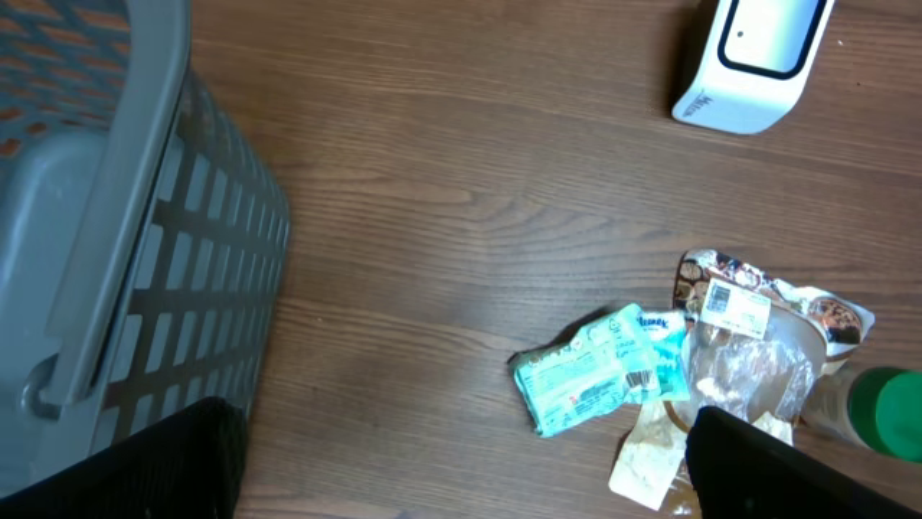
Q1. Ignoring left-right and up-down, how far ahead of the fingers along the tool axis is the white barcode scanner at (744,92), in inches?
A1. around 13.1 inches

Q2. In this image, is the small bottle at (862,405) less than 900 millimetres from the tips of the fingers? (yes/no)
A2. yes

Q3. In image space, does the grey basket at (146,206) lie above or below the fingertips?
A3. above

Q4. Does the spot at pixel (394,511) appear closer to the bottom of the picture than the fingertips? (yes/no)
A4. yes

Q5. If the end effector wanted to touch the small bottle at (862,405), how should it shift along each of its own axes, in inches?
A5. right: 11.9 inches, down: 7.1 inches and forward: 7.8 inches

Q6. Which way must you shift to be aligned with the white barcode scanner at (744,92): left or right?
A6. right

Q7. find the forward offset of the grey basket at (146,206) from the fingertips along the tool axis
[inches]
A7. around 3.0 inches

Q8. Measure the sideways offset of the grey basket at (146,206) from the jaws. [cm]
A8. left: 10.6 centimetres

